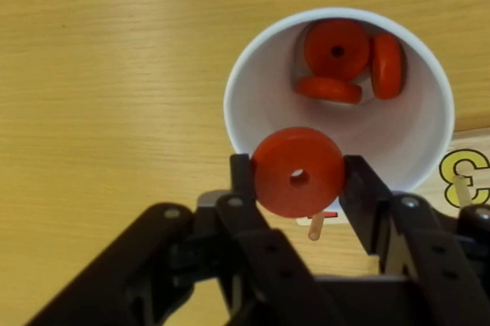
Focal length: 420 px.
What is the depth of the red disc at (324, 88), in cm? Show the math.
Real span ≈ 3.6 cm
Edges: (296, 84), (362, 94)
Apparent span = sqrt((362 - 296)^2 + (94 - 84)^2) = 67 px
Distance from the camera = focal length * real span / apparent span = 420 * 3.6 / 67 = 22.6 cm
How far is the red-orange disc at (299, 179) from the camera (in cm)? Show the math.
Real span ≈ 3.7 cm
Edges: (295, 127), (302, 217)
Apparent span = sqrt((302 - 295)^2 + (217 - 127)^2) = 90 px
Distance from the camera = focal length * real span / apparent span = 420 * 3.7 / 90 = 17.3 cm
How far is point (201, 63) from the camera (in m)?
0.299
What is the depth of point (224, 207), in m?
0.124
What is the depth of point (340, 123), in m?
0.252
